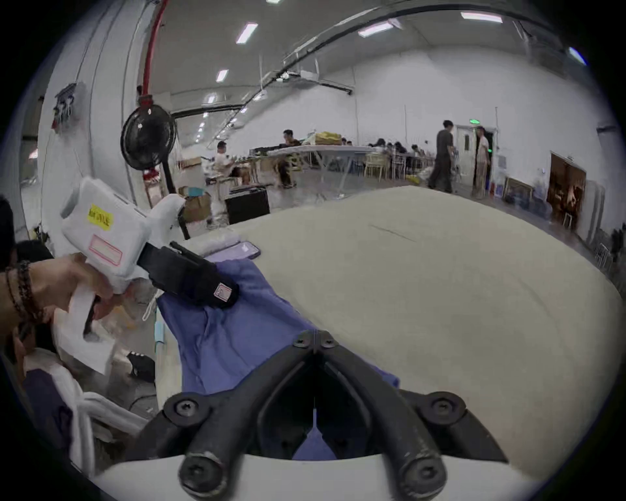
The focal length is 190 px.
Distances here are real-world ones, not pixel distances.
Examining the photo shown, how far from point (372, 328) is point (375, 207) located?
558 millimetres

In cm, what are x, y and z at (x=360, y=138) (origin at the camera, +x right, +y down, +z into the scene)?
(215.4, -503.7, 714.6)

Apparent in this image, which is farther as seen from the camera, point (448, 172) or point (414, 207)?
point (448, 172)

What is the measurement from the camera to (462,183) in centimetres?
450.5

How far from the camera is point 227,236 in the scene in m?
0.445

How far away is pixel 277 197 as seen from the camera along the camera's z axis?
3.148 m

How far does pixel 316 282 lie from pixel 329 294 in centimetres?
3.6

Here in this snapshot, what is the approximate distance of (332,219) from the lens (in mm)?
573

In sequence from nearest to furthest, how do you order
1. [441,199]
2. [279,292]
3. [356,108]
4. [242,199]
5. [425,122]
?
[279,292] → [441,199] → [242,199] → [425,122] → [356,108]

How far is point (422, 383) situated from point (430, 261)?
261mm

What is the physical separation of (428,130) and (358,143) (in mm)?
3317

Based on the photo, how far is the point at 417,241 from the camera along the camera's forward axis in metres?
0.417

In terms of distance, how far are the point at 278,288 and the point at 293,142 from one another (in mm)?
3668

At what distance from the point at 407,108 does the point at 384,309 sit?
788.2 centimetres

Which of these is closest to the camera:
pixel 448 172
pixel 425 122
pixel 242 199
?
pixel 242 199

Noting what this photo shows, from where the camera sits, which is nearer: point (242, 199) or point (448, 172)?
point (242, 199)

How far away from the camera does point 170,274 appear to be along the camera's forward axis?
18.7 cm

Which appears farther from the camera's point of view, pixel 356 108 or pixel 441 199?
pixel 356 108

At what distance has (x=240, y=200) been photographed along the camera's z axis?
4.664 feet

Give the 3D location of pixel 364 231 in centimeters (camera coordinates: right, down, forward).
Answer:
(13.8, -5.2, 48.4)

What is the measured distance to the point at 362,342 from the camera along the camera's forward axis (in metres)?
0.203

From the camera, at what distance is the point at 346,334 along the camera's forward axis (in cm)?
21.6

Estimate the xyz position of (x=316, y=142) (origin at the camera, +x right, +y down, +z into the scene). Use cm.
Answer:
(2.1, -56.6, 86.4)
